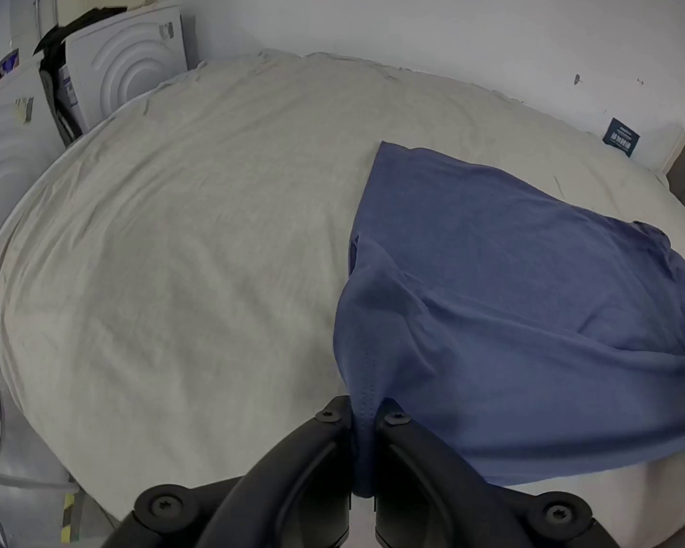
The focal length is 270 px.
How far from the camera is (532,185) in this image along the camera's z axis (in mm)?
298

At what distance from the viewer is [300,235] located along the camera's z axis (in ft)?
0.748

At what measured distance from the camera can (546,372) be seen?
153 millimetres

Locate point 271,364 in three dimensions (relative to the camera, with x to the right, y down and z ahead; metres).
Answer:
(-0.047, 0.058, 0.165)

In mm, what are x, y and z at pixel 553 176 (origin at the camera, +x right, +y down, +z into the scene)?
(334, -162, 328)

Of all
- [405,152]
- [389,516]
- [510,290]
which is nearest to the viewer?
[389,516]

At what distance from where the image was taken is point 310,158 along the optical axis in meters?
0.298

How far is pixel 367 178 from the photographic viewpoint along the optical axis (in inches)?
10.88

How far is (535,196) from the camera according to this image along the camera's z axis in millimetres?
267

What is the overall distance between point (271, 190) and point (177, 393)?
20.2cm

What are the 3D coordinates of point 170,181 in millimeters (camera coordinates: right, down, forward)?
(-210, -111, 276)

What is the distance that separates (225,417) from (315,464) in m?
0.111

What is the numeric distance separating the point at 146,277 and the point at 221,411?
13.7 centimetres

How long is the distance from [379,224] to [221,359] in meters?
0.165

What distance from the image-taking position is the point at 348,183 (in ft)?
0.889

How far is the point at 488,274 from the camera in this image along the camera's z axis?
20.5cm

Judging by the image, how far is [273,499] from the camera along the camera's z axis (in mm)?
46

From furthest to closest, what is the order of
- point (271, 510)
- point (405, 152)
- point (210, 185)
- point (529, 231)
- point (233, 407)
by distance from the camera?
point (405, 152) > point (210, 185) > point (529, 231) > point (233, 407) > point (271, 510)

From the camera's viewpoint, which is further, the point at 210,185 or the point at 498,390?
the point at 210,185

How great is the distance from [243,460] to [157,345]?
10.3cm

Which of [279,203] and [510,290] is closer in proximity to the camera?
[510,290]

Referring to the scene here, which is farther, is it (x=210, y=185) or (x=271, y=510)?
(x=210, y=185)

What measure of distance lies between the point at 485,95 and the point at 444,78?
16.3 cm
